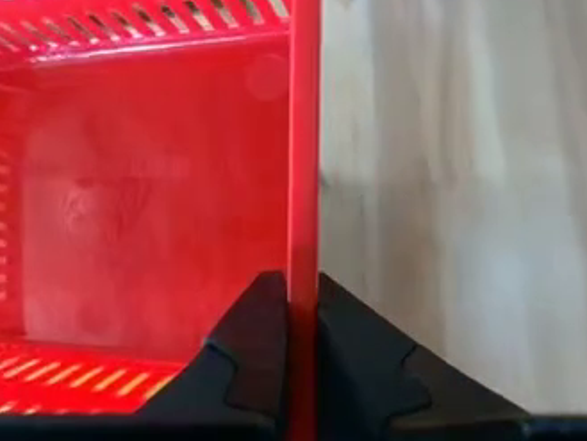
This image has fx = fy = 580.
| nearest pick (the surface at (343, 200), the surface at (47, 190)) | the surface at (47, 190) |
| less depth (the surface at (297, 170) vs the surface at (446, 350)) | the surface at (297, 170) |
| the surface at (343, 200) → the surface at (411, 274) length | 6 cm |
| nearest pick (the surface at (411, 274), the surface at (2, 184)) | the surface at (2, 184) |
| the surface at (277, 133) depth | 18 cm |
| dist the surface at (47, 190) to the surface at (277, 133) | 9 cm |
